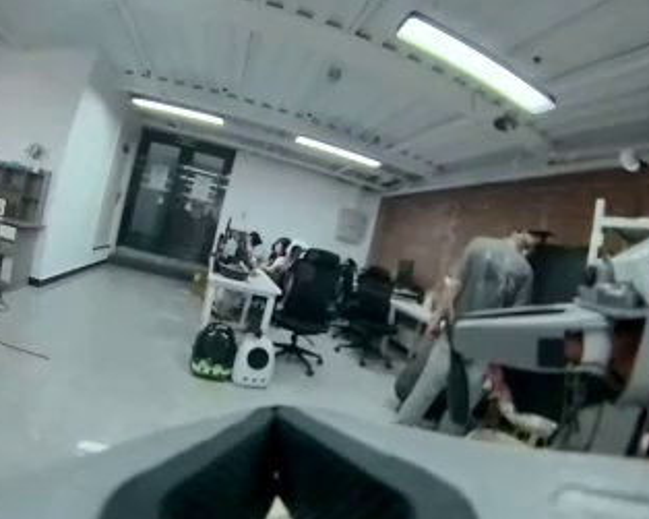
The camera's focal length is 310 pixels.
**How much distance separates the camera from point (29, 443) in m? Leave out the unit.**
1.00

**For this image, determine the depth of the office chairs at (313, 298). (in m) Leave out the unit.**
3.52

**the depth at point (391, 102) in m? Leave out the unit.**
3.65

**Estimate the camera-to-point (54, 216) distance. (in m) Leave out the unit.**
2.92

